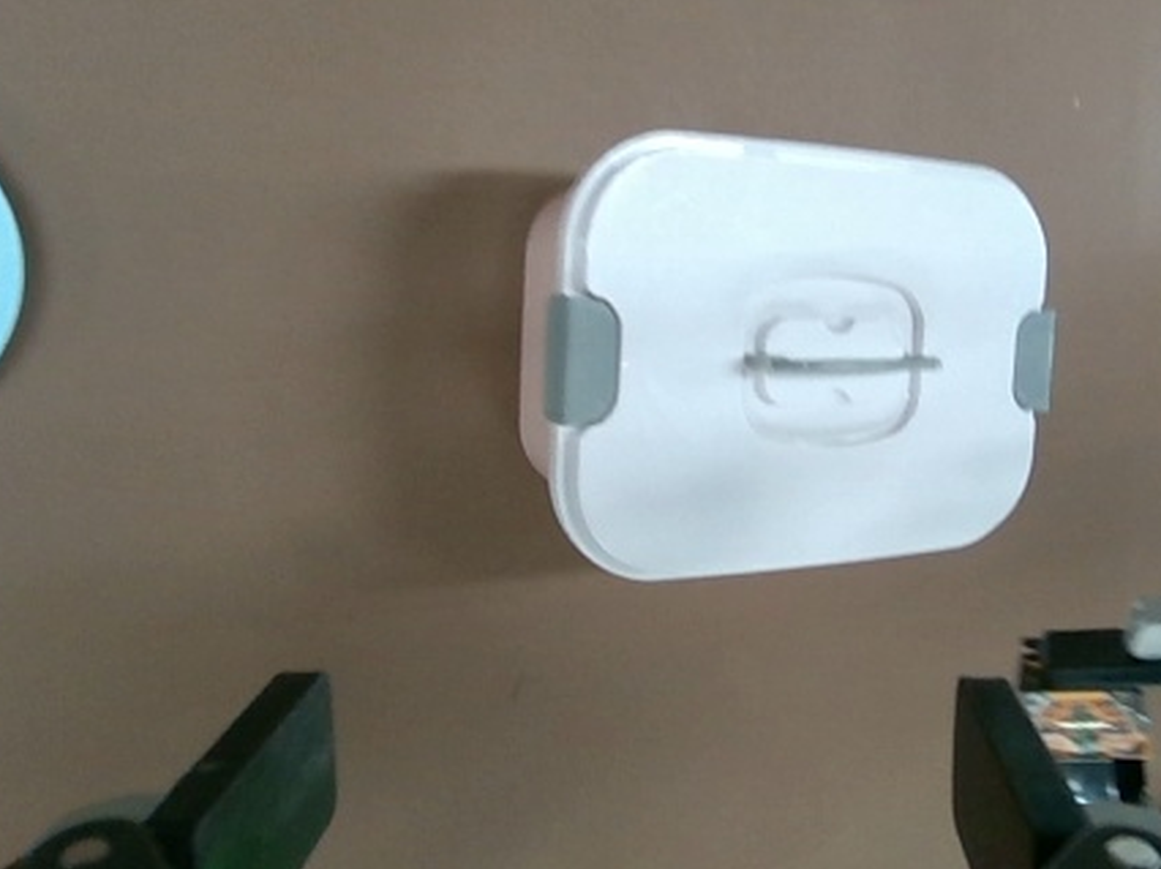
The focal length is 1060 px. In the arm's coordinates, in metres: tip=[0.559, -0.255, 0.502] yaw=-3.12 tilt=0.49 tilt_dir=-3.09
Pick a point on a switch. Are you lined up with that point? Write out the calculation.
Switch: at (1091, 723)
Spot straight below the gripper: (280, 397)
Offset right in the image ~ 0.167 m
Offset up in the image ~ -0.062 m
Image right, in the arm's axes = (cos(yaw), sin(yaw)) = (cos(-3.12), sin(-3.12)) = (-1.000, -0.022)
Image up, in the arm's axes = (-sin(yaw), cos(yaw)) = (0.022, -1.000)
Move = offset right * image right + offset up * image up = 0.167 * (-1.000, -0.022) + (-0.062) * (0.022, -1.000) = (-0.168, 0.058) m
New position = tip + move = (0.559, -0.255) + (-0.168, 0.058) = (0.391, -0.197) m
Length of the move = sqrt((-0.168)**2 + 0.058**2) = 0.178 m
Lined up (within 0.02 m)? 0.178 >= 0.02, so no
